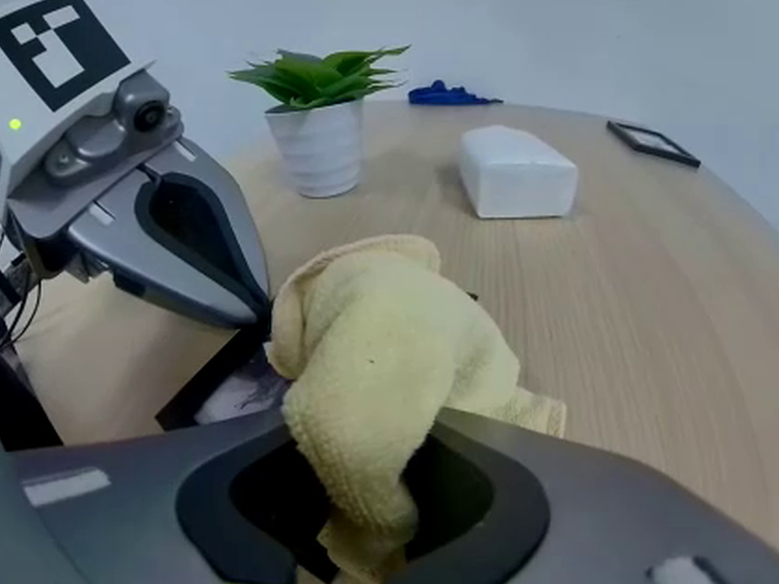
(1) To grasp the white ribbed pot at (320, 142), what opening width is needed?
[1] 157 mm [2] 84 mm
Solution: 2
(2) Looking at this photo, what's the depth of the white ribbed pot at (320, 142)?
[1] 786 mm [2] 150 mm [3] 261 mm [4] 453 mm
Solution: 3
